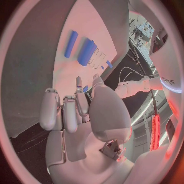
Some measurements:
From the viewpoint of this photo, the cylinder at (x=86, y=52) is 12.2 cm away.
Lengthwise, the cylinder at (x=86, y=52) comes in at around 6.2 cm.
